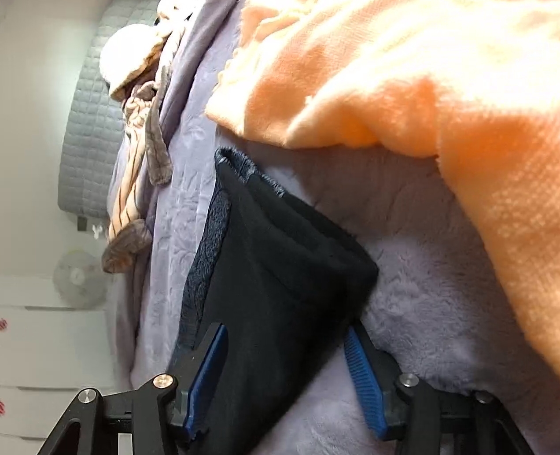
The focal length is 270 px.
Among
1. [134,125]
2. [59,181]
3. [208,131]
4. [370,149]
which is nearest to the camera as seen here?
[370,149]

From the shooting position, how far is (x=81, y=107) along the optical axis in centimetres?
119.6

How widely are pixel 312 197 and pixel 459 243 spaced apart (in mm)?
72

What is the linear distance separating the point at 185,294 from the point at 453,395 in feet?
0.74

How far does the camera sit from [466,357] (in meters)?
0.06

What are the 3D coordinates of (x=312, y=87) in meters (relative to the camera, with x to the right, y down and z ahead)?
(0.014, -0.064, 0.111)

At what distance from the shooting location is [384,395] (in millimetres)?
62

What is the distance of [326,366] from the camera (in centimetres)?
10.5

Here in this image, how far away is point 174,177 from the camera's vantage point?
1.084 feet

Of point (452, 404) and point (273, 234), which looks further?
point (273, 234)

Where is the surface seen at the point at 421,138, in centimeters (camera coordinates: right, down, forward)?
(3.6, -2.4, 6.0)

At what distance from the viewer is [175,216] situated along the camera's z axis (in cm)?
31.2

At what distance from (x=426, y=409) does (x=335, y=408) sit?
53 millimetres

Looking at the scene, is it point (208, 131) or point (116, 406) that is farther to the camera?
point (208, 131)

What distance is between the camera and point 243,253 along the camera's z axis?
0.506 feet

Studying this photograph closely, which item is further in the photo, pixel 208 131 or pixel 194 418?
pixel 208 131

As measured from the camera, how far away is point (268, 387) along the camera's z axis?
0.12 m

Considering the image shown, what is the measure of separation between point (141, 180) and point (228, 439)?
1.296 feet

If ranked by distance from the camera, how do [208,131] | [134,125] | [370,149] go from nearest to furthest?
[370,149] → [208,131] → [134,125]

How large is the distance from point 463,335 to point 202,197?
23.4cm

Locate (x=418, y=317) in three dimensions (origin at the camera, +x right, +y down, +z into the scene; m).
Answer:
(0.043, 0.027, 0.073)

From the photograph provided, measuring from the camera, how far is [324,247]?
0.10m

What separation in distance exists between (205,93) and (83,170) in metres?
1.67
